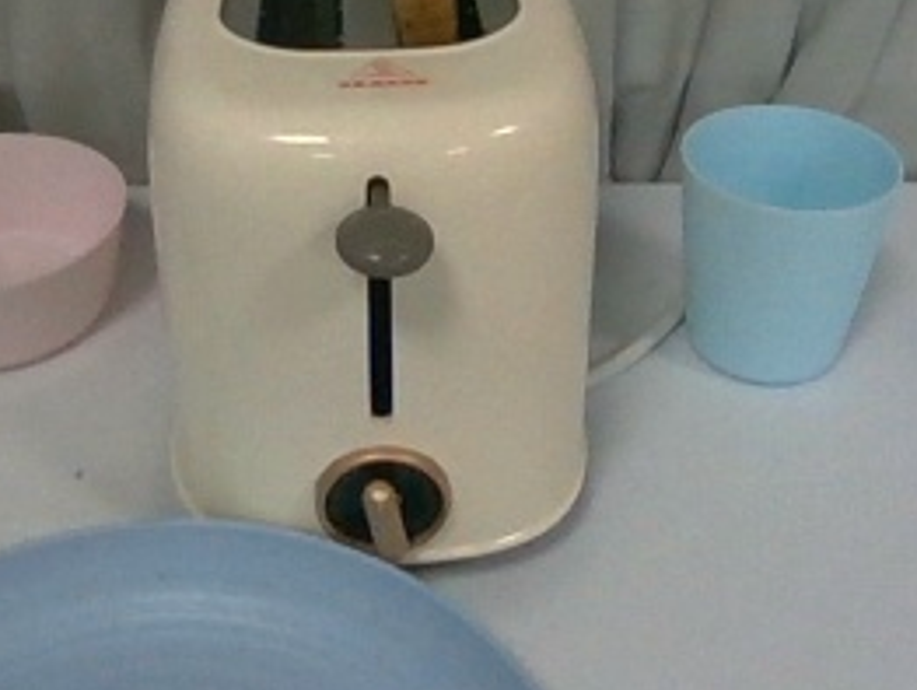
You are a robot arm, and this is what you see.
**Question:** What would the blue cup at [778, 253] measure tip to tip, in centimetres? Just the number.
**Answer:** 10.2

